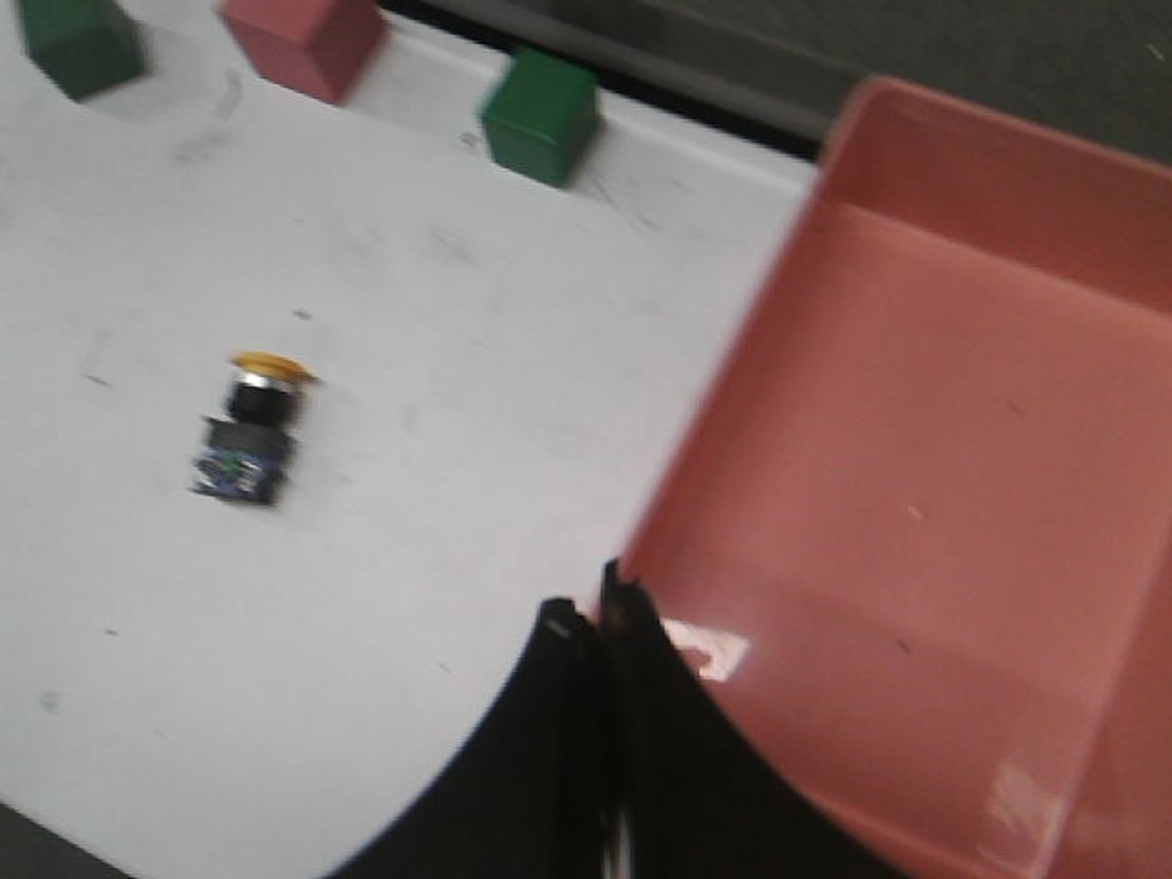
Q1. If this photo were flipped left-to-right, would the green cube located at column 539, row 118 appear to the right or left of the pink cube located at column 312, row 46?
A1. left

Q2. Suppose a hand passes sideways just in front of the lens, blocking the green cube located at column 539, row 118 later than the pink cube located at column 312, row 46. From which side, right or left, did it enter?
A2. left

